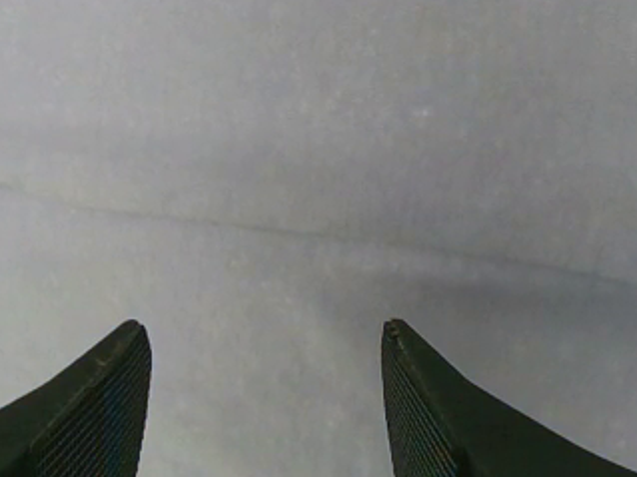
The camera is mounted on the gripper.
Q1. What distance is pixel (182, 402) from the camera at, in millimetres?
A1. 221 millimetres or so.

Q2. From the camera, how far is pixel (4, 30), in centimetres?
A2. It's roughly 22.1 centimetres from the lens.

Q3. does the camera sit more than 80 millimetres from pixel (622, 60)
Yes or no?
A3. yes

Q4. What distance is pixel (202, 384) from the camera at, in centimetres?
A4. Roughly 21.7 centimetres from the viewpoint.

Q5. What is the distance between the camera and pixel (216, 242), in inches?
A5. About 8.1 inches.

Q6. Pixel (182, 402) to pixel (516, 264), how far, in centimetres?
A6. 10.2 centimetres or so.

